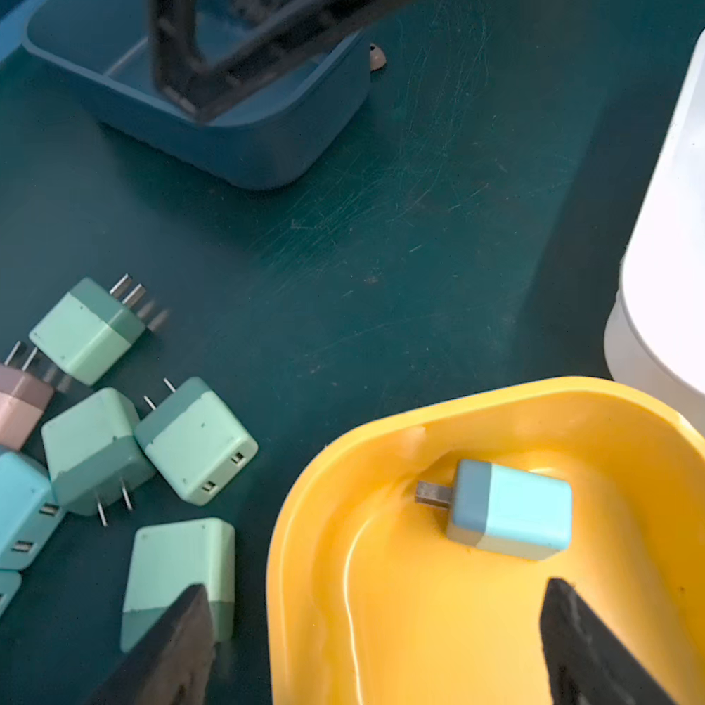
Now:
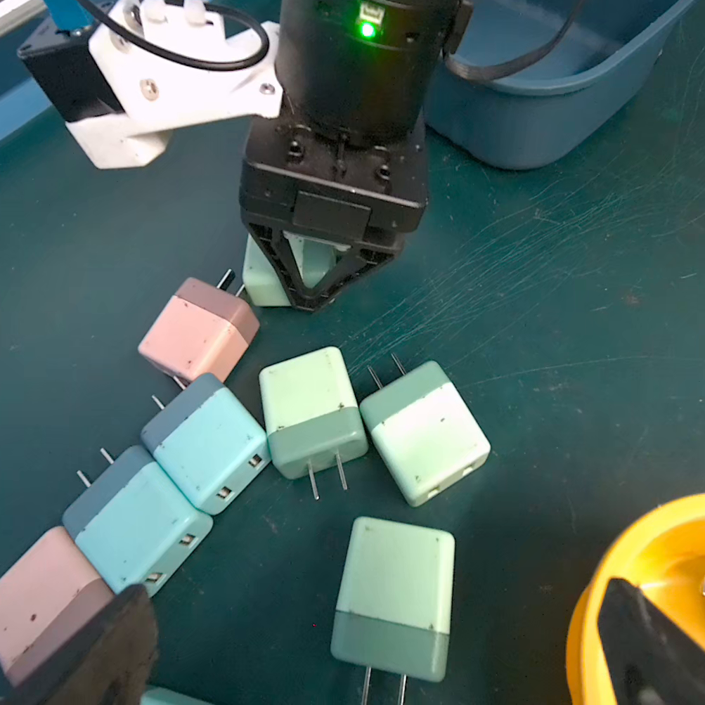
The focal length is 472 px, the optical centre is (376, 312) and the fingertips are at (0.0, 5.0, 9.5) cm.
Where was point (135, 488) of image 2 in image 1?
out of view
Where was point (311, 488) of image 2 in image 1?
[101, 517]
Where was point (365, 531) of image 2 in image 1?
[143, 538]
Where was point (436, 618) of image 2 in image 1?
[207, 590]
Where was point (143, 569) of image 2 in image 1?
out of view
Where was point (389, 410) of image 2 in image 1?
[156, 429]
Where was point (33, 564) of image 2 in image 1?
out of view
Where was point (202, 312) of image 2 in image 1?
out of view
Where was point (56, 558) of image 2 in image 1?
out of view
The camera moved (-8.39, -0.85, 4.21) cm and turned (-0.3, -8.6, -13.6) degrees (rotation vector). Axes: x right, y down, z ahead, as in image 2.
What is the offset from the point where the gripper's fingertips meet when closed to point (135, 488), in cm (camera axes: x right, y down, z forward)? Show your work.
Same point in image 1: out of view, so can't triangulate
Depth ~ 19.0 cm
Right of the camera ~ -9.7 cm
Down from the camera ~ 6.6 cm
From the fingertips = (right, down, depth) - fingertips = (-9.7, 6.6, 19.0) - (0.0, 5.0, 9.5) = (-9.7, 1.6, 9.5) cm
Between the fingers? no
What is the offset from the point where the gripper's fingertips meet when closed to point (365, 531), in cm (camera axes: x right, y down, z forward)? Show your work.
Same point in image 1: (143, 538)
Lens distortion: small
Without the rotation = (143, 538) rotated by (0.3, 8.6, 13.6) degrees = (183, 471)
Disparity in x = 183 - 365 = -182 px
Pixels from centre = 183 - 376 = -193 px
Depth = (focal length * move right - pixels from centre * move ahead) / disparity = (472 * (-8.39) - (-193) * 4.21) / (-182) = (-3960.08 - (-812.53)) / (-182) = -3147.55 / (-182) = 17.3 cm
Right of the camera ~ -0.4 cm
Down from the camera ~ 7.5 cm
From the fingertips = (right, down, depth) - fingertips = (-0.4, 7.5, 17.3) - (0.0, 5.0, 9.5) = (-0.4, 2.5, 7.8) cm
Between the fingers? no
